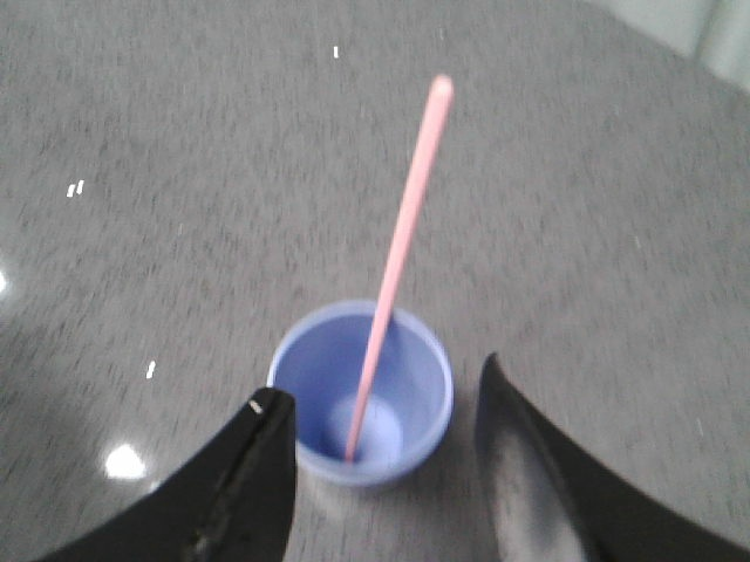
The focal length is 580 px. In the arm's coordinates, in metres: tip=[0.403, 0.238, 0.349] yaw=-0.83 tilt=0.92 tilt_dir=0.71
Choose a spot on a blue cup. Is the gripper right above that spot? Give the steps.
Blue cup: at (316, 365)
Where the gripper would land: (371, 555)
Error right in the image ≈ -0.027 m
Error up in the image ≈ 0.075 m
Image right, in the arm's axes = (cos(yaw), sin(yaw)) = (cos(-0.83), sin(-0.83)) = (0.675, -0.738)
Image up, in the arm's axes = (-sin(yaw), cos(yaw)) = (0.738, 0.675)
Move = error right × image right + error up × image up = -0.027 × (0.675, -0.738) + 0.075 × (0.738, 0.675) = (0.037, 0.071) m
Target = tip + move = (0.403, 0.238) + (0.037, 0.071) = (0.440, 0.309) m
Distance to move = √(0.037² + 0.071²) = 0.080 m
Lined up (within 0.02 m)? 0.080 ≥ 0.02, so no
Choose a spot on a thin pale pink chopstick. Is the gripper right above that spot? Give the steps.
Thin pale pink chopstick: at (441, 90)
Where the gripper would land: (371, 555)
Error right in the image ≈ 0.019 m
Error up in the image ≈ 0.103 m
Image right, in the arm's axes = (cos(yaw), sin(yaw)) = (cos(-0.83), sin(-0.83)) = (0.675, -0.738)
Image up, in the arm's axes = (-sin(yaw), cos(yaw)) = (0.738, 0.675)
Move = error right × image right + error up × image up = 0.019 × (0.675, -0.738) + 0.103 × (0.738, 0.675) = (0.089, 0.056) m
Target = tip + move = (0.403, 0.238) + (0.089, 0.056) = (0.492, 0.294) m
Distance to move = √(0.089² + 0.056²) = 0.105 m
Lined up (within 0.02 m)? 0.105 ≥ 0.02, so no
